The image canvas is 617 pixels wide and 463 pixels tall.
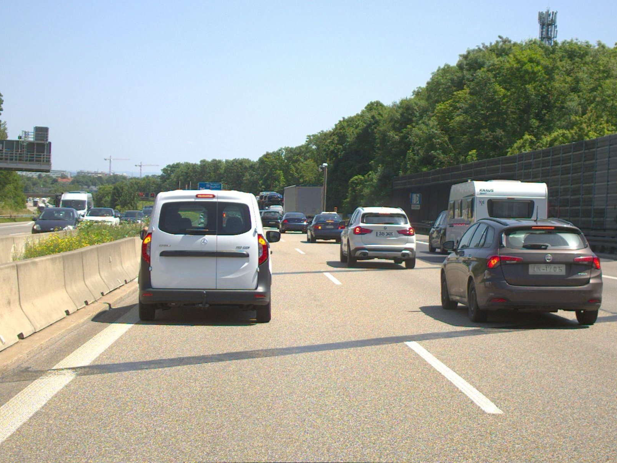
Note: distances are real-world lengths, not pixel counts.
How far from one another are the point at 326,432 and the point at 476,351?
19.2ft

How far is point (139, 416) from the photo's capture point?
9.75m

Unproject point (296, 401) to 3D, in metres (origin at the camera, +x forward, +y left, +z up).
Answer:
(10.56, 0.10, -1.35)

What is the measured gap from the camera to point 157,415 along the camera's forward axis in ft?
32.5

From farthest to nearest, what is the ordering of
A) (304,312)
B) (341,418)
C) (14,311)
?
(304,312)
(14,311)
(341,418)

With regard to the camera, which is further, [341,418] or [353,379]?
[353,379]

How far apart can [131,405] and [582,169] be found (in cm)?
5382

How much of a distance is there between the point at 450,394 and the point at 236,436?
9.08 feet

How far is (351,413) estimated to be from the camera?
995 cm

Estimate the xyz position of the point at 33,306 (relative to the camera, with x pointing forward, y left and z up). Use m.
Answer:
(14.86, 3.10, -0.84)

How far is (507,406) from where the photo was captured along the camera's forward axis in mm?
10499

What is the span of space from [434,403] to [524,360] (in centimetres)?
352

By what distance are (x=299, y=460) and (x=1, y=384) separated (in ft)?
13.1

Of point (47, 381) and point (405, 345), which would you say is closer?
point (47, 381)

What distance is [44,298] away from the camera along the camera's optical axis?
15.6 metres

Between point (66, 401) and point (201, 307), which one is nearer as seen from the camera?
point (66, 401)

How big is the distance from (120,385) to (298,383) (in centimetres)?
157

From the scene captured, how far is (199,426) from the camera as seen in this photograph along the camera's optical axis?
9.30m

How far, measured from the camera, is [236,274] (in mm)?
16763

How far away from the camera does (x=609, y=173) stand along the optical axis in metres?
57.6

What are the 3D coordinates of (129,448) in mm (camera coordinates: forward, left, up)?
(8444, 1145, -1377)

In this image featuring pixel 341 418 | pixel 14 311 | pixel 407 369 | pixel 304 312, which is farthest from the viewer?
pixel 304 312

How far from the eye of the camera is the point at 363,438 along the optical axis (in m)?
8.92
